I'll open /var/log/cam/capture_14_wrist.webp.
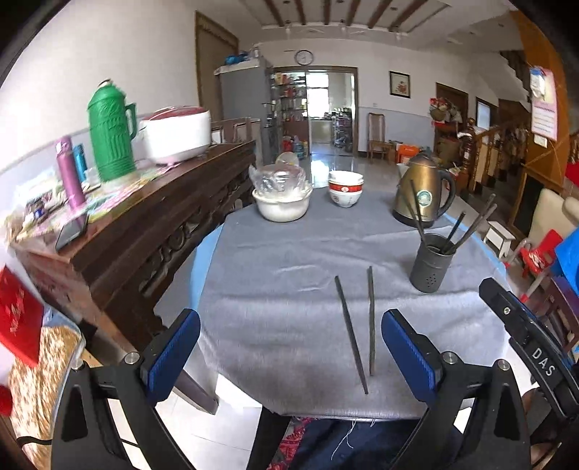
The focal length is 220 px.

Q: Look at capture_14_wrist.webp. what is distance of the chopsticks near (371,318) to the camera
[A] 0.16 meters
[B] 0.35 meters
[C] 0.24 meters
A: [B] 0.35 meters
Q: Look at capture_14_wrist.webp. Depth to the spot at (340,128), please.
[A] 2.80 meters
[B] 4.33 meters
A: [B] 4.33 meters
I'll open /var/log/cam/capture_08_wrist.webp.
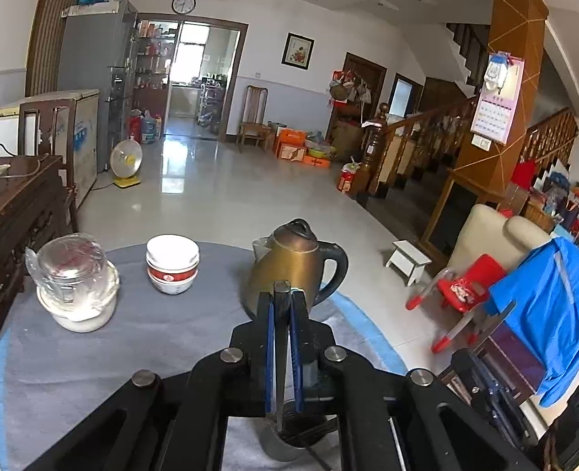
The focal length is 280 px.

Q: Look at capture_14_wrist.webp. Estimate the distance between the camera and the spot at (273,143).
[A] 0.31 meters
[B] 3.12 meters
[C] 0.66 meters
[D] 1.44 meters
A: [B] 3.12 meters
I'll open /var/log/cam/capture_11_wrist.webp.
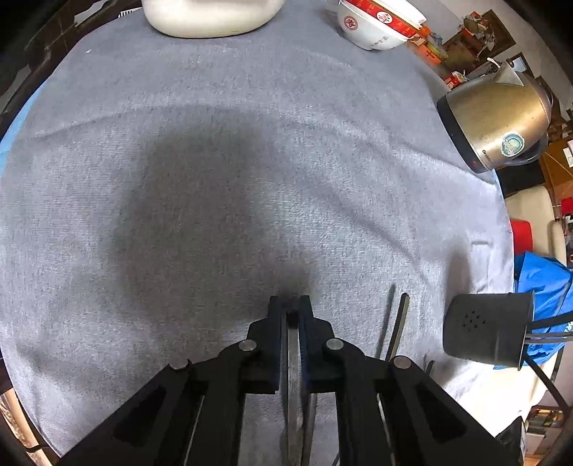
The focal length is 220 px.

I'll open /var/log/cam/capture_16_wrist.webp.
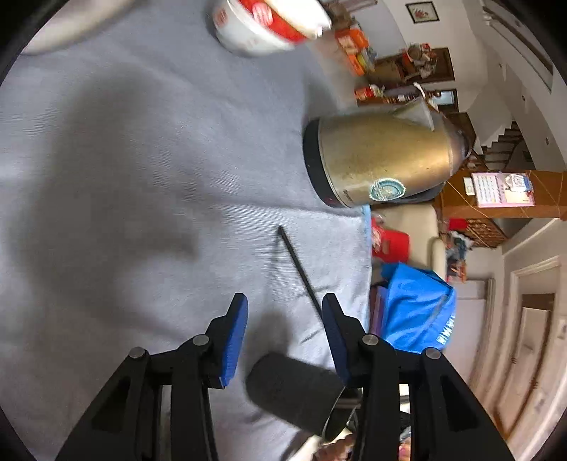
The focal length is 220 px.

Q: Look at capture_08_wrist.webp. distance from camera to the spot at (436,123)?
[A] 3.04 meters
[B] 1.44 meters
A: [A] 3.04 meters
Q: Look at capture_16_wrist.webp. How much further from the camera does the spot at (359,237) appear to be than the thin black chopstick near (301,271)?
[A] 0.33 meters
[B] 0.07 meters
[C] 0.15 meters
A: [C] 0.15 meters
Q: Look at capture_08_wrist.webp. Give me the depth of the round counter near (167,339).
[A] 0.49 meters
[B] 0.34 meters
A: [A] 0.49 meters
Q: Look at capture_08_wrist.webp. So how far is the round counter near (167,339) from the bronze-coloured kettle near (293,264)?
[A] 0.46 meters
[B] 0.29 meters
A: [B] 0.29 meters
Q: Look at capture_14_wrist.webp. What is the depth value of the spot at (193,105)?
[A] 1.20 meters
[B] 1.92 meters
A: [B] 1.92 meters
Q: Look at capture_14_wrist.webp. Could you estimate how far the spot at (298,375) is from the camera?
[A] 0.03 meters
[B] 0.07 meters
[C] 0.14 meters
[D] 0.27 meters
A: [D] 0.27 meters
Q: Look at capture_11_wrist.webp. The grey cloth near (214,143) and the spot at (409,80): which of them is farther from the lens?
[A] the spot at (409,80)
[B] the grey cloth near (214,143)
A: [A] the spot at (409,80)
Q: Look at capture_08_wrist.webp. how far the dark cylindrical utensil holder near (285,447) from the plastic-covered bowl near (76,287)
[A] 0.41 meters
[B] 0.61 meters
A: [A] 0.41 meters
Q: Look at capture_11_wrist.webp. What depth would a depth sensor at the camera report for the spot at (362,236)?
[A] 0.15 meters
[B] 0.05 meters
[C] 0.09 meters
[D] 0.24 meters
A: [A] 0.15 meters
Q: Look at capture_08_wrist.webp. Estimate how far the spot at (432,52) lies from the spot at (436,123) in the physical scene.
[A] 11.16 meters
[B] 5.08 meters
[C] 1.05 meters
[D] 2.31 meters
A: [D] 2.31 meters
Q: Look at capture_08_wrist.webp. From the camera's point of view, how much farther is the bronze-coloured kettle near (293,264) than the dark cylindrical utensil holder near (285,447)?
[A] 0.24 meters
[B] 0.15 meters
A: [A] 0.24 meters
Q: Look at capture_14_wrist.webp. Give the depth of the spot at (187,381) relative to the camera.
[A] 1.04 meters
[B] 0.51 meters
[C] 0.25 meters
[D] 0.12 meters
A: [B] 0.51 meters
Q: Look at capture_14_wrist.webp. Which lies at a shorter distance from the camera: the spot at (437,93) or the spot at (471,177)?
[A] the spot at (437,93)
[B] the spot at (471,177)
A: [B] the spot at (471,177)
